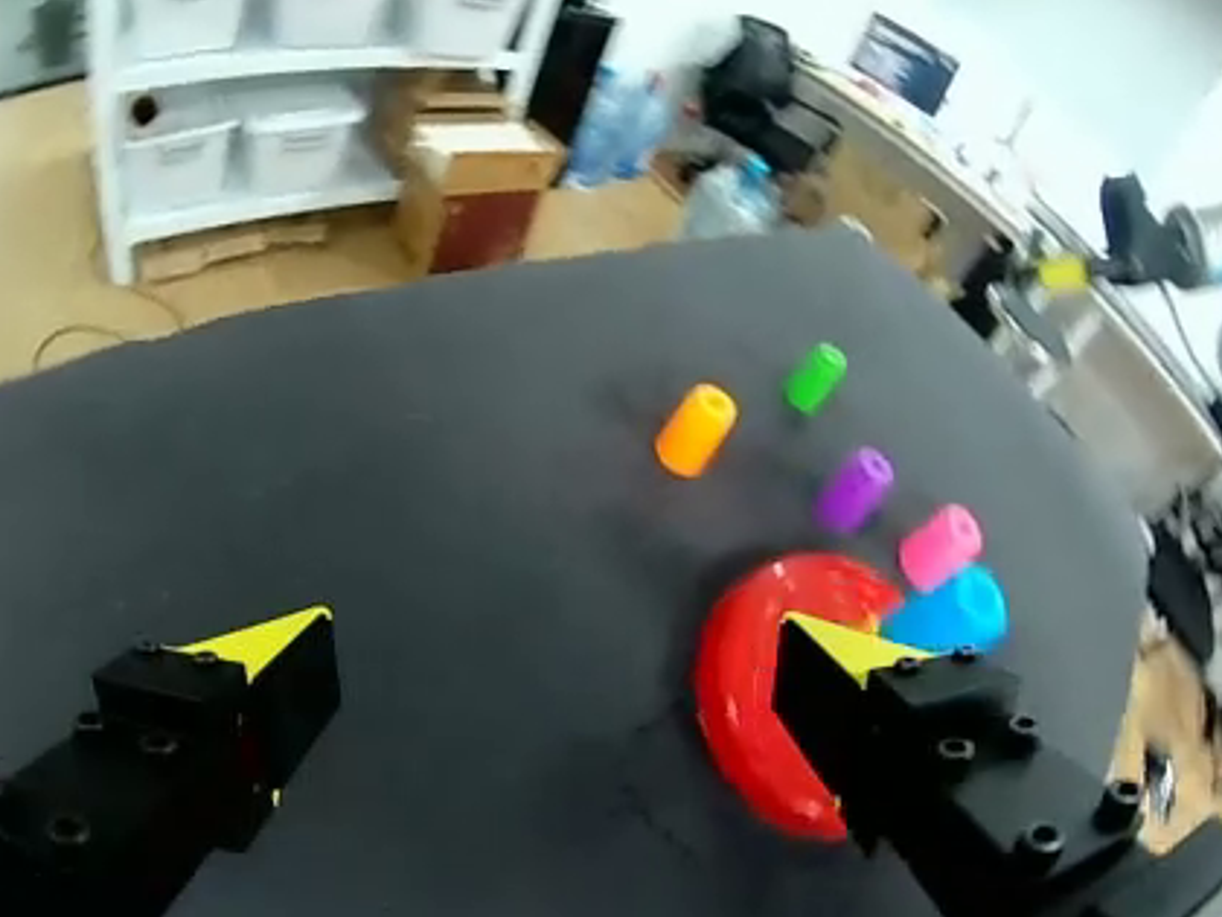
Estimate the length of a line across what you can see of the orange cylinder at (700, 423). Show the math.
True size ≈ 6.1 cm
Opposite edges: (669, 471), (722, 391)
Size in pixels = √((722 - 669)² + (471 - 391)²) = 96 px
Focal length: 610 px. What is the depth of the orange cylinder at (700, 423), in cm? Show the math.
Depth = focal length × true size / size in pixels = 610 × 6.1 / 96 = 38.8 cm
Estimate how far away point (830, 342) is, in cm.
57.8
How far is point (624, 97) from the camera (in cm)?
248.4
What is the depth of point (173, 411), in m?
0.292
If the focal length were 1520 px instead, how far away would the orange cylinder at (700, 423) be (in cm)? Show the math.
Depth = focal length × true size / size in pixels = 1520 × 6.1 / 96 = 96.6 cm
